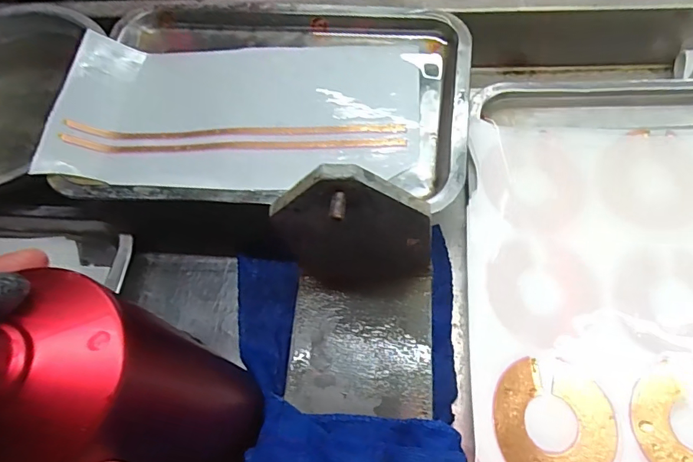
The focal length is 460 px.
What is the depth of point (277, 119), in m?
0.348
